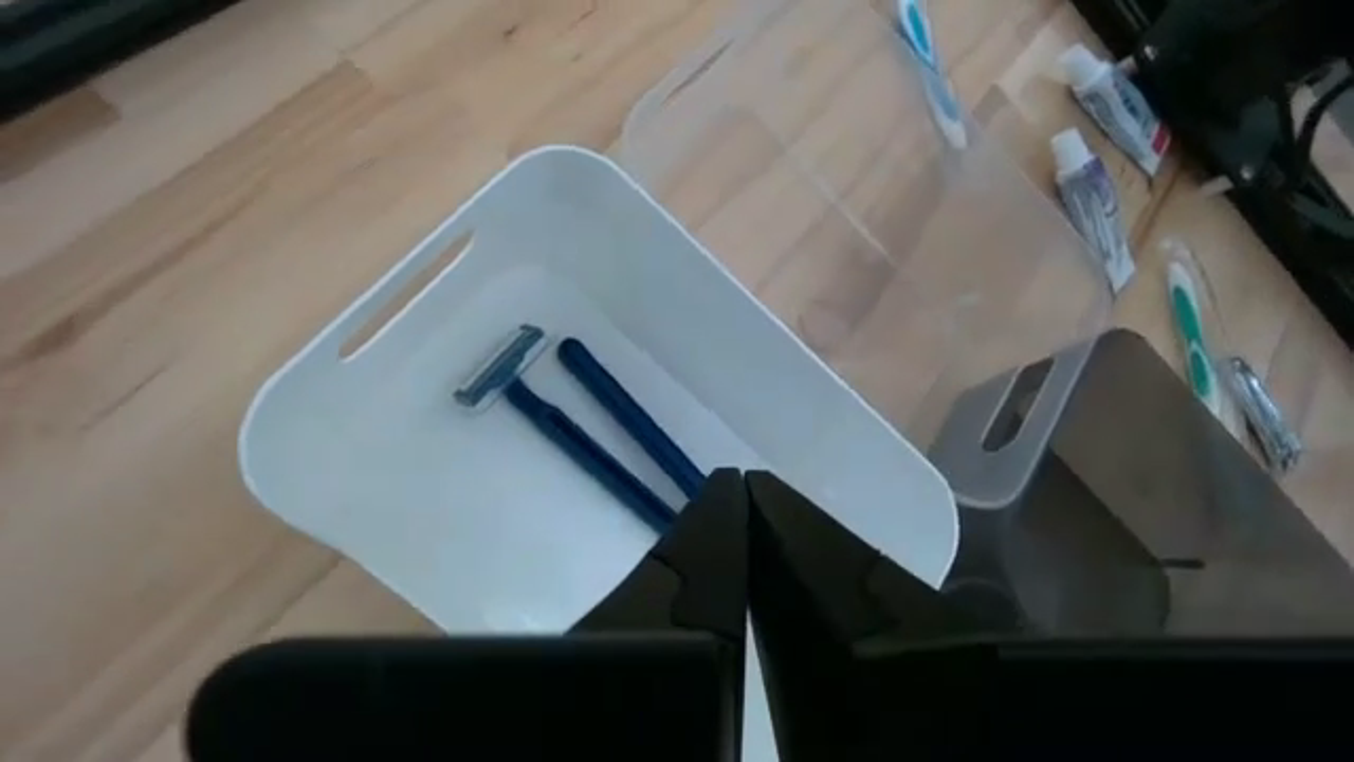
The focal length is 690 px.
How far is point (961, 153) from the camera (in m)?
0.393
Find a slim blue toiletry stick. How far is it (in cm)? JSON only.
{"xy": [580, 363], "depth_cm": 27.1}
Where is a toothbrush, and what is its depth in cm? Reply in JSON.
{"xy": [923, 39], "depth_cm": 39.0}
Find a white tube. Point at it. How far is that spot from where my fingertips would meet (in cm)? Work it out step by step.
Where the fingertips would meet: at (746, 508), depth ≈ 11.0 cm
White tube: at (1107, 94), depth ≈ 42.9 cm
Ahead = object depth - fingertip depth = 42.9 - 11.0 = 31.9 cm
Right of the fingertips ≈ 25.9 cm
Down from the fingertips ≈ -20.5 cm
Total distance = √(ahead² + right² + down²) = √(31.9² + 25.9² + (-20.5)²) = 45.9 cm
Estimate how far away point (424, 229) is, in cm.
27.0
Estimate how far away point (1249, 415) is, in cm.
44.2
